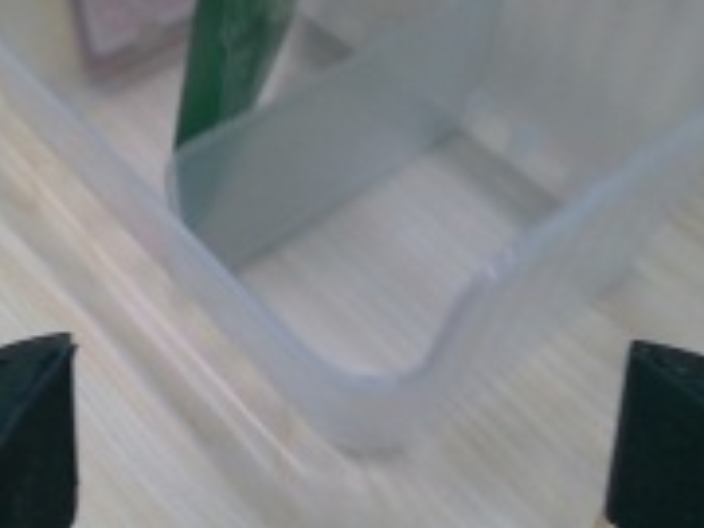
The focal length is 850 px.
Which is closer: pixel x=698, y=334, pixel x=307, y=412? From the camera's viewpoint, the closer of pixel x=698, y=334 and pixel x=307, y=412 is pixel x=307, y=412.
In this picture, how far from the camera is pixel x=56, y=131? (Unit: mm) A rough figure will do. Pixel x=56, y=131 sits 273 mm from the camera.
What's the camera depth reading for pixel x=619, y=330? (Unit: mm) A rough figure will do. Pixel x=619, y=330 sits 275 mm from the camera.
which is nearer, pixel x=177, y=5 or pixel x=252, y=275 Comparing how far pixel x=177, y=5 and pixel x=252, y=275 are from the camera, the nearer is pixel x=252, y=275.
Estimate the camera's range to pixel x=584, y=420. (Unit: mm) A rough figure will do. Looking through the camera, pixel x=584, y=420 is about 254 mm away.
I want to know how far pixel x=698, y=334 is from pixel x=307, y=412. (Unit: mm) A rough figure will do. From pixel x=698, y=334 to pixel x=307, y=412 it is 128 mm.
